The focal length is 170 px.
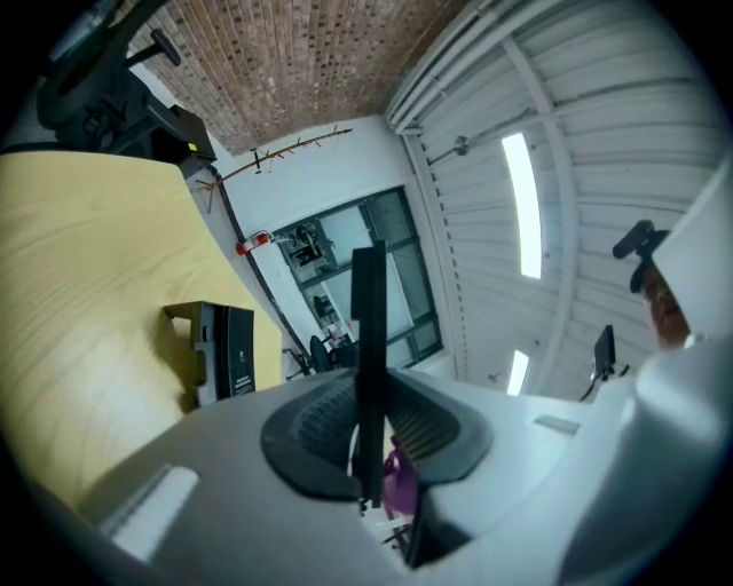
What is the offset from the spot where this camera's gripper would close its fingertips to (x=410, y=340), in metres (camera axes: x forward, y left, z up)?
(3.324, -0.880, -1.032)

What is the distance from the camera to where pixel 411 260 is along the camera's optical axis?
3.020 m

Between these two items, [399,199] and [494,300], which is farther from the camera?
[399,199]

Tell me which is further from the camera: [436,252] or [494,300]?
[436,252]

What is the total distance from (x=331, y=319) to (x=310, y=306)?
41.7 cm

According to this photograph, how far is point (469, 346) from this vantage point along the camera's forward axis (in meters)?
3.234

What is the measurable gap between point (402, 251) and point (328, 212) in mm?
1384

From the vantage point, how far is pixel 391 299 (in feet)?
10.087

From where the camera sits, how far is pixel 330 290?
2693mm

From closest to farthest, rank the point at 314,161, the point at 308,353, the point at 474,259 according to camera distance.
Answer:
the point at 314,161
the point at 474,259
the point at 308,353

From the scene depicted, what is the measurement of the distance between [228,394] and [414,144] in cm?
310.4

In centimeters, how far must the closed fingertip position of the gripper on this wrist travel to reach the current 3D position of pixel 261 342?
44.2

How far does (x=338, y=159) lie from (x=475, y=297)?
9.533ft

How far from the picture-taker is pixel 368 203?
2535 mm

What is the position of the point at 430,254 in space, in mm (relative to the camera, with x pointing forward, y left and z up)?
(2853, -1075, 581)

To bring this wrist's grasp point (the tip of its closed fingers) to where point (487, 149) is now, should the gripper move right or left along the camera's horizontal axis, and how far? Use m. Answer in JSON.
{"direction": "right", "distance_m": 1.237}

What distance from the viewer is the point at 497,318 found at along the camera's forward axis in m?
2.210

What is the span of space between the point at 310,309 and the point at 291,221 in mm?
1361

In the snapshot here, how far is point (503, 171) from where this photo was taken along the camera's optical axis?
4.162 feet

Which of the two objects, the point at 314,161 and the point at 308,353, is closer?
the point at 314,161

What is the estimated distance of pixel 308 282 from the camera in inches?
100.82

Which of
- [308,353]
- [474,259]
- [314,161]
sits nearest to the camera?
[314,161]

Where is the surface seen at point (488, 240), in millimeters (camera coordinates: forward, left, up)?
(1876, -1518, 596)

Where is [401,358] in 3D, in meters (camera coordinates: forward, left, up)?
(3.514, -0.724, -1.520)

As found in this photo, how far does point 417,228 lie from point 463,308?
1701mm

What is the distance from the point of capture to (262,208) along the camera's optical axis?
1901 mm

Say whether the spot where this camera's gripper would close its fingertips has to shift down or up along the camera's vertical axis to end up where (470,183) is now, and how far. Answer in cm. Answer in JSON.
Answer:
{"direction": "up", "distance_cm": 133.2}
